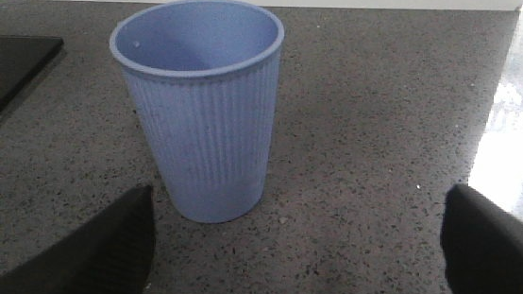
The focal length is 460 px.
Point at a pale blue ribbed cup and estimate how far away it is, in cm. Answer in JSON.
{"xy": [199, 109], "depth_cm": 20.8}
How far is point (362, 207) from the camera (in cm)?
27.5
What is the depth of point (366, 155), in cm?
31.4
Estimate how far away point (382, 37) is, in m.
0.458
